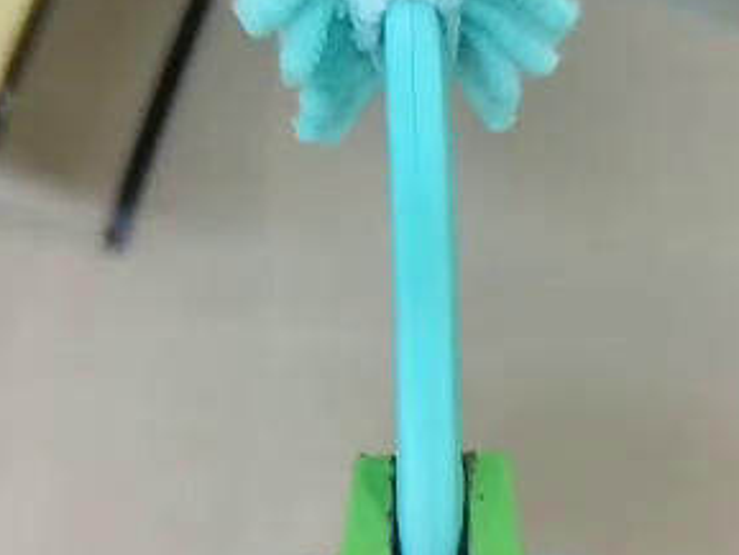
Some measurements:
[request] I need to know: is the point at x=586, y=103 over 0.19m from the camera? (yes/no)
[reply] Yes
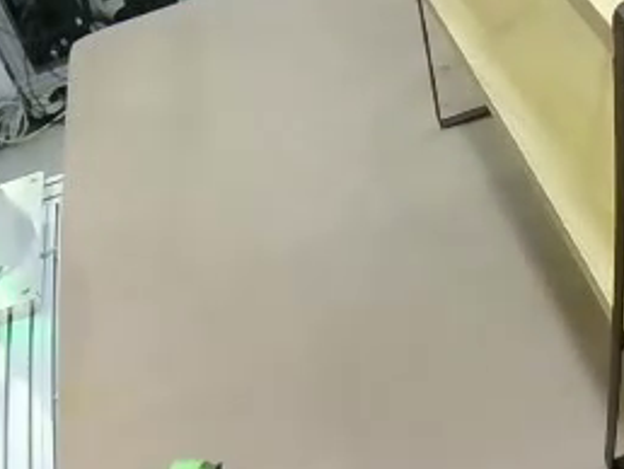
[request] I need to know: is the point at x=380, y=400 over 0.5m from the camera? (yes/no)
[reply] Yes
